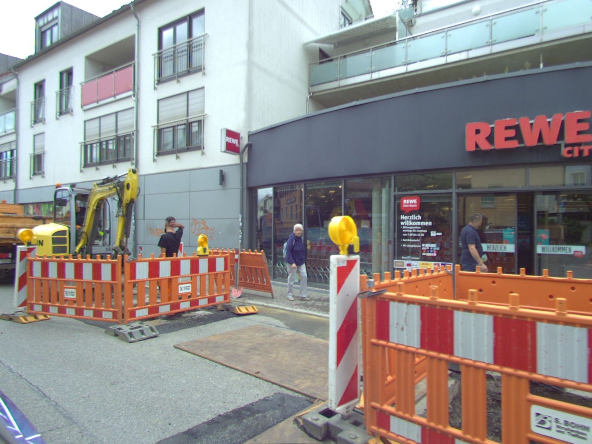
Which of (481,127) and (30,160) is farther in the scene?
(30,160)

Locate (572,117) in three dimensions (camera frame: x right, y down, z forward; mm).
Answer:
(4918, -1813, 6579)

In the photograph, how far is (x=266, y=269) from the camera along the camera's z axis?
799cm

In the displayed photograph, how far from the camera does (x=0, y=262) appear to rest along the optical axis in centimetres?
1004

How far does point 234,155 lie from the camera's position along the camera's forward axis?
39.9 ft

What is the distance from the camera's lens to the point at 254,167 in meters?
11.5

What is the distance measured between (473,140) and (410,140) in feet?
4.24

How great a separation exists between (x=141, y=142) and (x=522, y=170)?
43.8 ft

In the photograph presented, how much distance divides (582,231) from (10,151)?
28302 mm

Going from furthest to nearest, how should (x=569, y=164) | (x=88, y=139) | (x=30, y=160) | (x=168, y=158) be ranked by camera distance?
(x=30, y=160) > (x=88, y=139) > (x=168, y=158) > (x=569, y=164)

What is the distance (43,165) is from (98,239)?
1334 centimetres

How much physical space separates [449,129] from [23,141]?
23.1 meters

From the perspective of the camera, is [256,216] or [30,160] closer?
[256,216]

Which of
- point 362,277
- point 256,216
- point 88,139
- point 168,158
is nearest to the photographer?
point 362,277

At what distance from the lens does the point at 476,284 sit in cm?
672

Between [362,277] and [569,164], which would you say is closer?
[569,164]

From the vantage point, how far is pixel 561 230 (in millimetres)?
11614

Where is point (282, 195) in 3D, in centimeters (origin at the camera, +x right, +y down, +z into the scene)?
(-64, -118, 1713)

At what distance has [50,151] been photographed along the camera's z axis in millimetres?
19085

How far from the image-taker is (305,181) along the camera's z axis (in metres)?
9.99

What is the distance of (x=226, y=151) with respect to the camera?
1144 centimetres

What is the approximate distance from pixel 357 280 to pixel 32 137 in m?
20.0

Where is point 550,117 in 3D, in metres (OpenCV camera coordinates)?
(4.66, -1.85, 6.76)
